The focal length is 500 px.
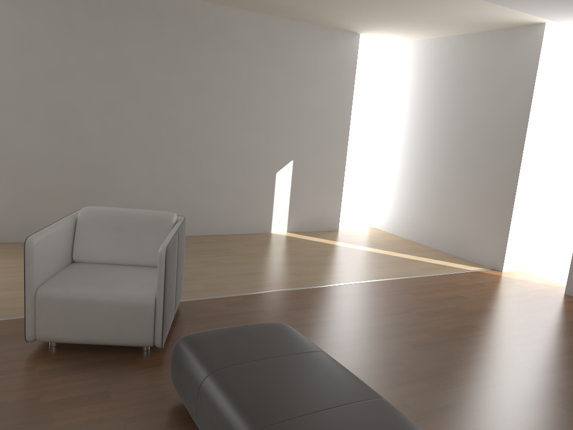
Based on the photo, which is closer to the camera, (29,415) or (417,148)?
(29,415)

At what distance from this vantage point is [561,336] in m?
3.71

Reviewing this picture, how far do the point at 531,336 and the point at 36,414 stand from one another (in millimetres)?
3277

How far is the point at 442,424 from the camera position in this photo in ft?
8.01

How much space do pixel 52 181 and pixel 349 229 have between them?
3.82 meters

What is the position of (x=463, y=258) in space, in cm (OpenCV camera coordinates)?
(209, 52, 585)

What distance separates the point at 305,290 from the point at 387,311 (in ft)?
2.34

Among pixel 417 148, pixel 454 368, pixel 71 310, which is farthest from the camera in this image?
pixel 417 148

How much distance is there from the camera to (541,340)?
3.61m

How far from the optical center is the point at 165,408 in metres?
2.37

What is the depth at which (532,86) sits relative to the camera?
5.07 meters

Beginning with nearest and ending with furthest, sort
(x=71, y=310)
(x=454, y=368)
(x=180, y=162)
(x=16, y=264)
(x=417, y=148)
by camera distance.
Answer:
(x=71, y=310)
(x=454, y=368)
(x=16, y=264)
(x=180, y=162)
(x=417, y=148)

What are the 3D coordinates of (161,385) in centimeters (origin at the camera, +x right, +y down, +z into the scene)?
(-65, 88, 257)

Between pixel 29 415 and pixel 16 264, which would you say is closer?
pixel 29 415

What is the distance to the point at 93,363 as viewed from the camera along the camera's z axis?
2731mm

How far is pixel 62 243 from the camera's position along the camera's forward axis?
3084 millimetres

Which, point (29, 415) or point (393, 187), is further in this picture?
point (393, 187)

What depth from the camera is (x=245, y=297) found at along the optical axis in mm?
3941

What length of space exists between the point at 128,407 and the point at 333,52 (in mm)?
5064

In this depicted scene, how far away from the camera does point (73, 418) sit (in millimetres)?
2233

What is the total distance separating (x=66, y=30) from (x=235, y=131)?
2.01m

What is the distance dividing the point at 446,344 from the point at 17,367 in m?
2.63

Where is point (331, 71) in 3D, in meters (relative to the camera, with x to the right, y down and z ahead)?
(0.57, -1.81, 6.28)
